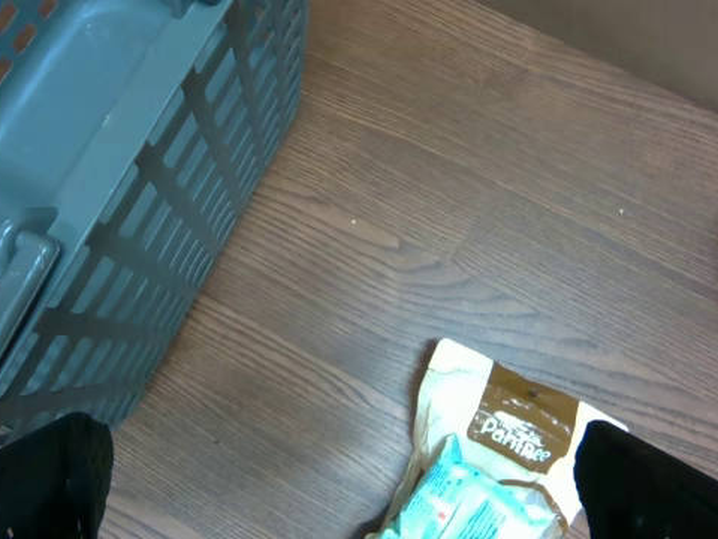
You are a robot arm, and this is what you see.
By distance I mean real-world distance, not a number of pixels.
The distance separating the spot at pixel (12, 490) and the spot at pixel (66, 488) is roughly 14 mm.
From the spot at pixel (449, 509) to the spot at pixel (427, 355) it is 118 mm.
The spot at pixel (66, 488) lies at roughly 82 mm from the camera.
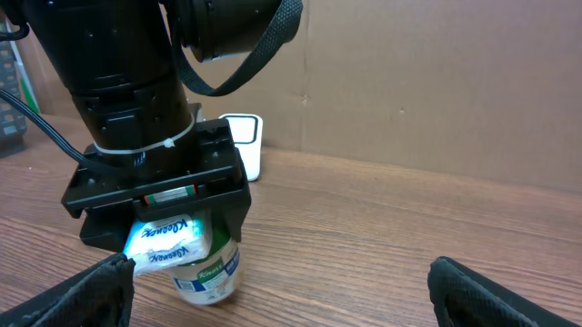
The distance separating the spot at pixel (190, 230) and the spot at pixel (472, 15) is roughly 540 mm.
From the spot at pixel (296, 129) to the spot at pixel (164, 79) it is 503 mm.
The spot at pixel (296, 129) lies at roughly 647 mm from the camera.
